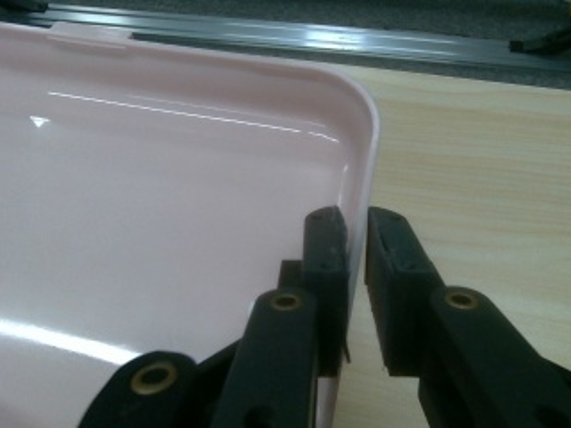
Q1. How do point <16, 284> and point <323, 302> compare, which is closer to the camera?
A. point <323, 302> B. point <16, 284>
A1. A

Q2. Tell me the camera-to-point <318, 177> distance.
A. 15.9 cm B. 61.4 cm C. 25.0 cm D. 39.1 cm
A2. A

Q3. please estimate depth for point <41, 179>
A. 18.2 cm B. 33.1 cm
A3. A

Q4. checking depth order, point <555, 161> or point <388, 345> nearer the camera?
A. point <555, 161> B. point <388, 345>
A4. B

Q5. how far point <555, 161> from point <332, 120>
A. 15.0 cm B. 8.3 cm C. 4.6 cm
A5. A

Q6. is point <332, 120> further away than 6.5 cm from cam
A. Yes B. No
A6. A

